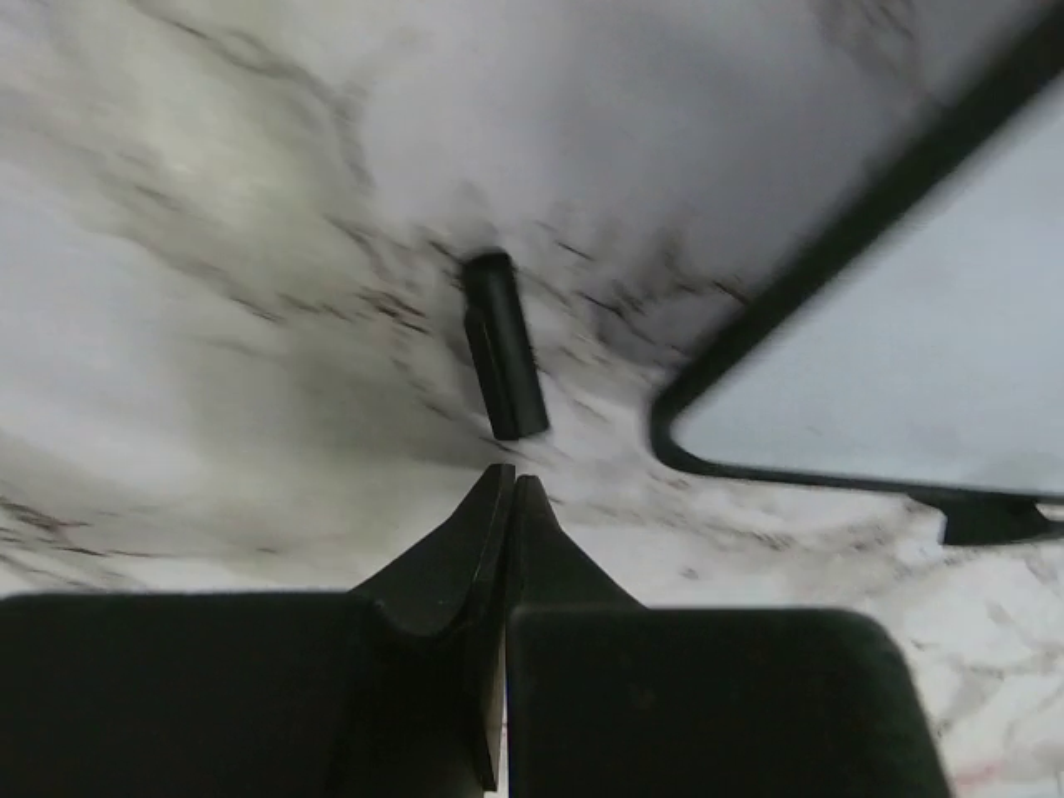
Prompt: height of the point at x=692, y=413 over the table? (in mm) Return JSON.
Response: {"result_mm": 37}

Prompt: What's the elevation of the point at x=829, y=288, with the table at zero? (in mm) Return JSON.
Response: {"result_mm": 56}

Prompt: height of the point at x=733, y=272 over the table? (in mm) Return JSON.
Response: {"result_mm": 0}

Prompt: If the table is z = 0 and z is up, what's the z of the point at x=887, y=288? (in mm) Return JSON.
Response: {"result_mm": 56}

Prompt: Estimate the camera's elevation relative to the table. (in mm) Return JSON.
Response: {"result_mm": 122}

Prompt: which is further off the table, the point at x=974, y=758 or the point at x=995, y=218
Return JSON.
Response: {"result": "point at x=995, y=218"}

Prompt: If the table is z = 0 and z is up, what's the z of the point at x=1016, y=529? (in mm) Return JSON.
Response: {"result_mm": 30}

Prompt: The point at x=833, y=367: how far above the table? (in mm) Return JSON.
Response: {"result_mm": 47}

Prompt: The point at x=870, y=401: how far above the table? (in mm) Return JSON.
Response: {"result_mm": 43}

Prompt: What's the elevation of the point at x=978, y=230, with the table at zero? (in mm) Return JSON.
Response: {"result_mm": 62}

